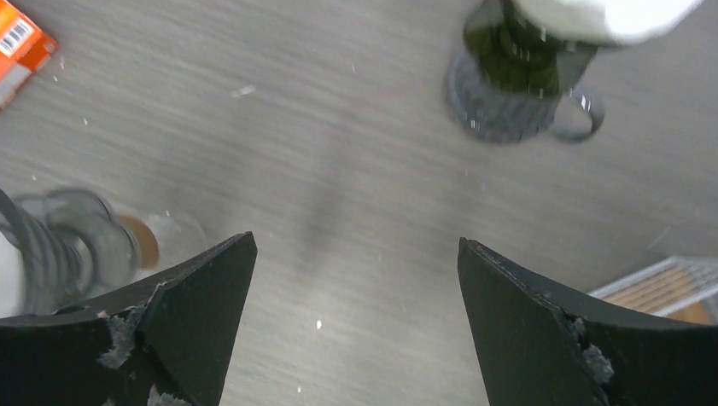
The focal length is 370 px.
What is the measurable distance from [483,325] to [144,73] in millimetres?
400

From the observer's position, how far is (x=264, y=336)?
0.346 metres

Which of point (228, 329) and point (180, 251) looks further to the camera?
point (180, 251)

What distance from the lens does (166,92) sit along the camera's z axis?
1.215 ft

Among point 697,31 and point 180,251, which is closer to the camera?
point 180,251

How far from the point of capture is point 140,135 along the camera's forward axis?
14.41 inches

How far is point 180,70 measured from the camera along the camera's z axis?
373mm

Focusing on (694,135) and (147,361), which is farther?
(694,135)

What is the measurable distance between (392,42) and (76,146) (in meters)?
0.333

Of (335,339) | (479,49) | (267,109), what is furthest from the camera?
(267,109)

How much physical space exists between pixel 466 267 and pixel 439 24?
320mm

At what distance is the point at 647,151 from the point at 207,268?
0.426m

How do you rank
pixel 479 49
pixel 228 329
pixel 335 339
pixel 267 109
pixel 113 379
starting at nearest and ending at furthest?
1. pixel 113 379
2. pixel 228 329
3. pixel 479 49
4. pixel 335 339
5. pixel 267 109

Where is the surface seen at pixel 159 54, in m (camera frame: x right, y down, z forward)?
(-0.203, -0.152, 0.374)

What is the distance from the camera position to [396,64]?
1.224 ft

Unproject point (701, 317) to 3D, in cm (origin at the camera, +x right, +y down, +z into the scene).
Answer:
(31.5, 10.6, 33.5)

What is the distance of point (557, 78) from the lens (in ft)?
0.867

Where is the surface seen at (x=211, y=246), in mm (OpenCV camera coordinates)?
(-142, 42, 355)

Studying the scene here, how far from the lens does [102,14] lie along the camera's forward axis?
37.9 centimetres

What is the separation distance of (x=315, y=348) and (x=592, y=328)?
0.315 metres

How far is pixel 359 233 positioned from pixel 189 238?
0.165 metres

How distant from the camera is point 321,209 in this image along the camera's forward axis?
35.8cm

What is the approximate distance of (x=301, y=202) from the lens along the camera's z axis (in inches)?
14.14
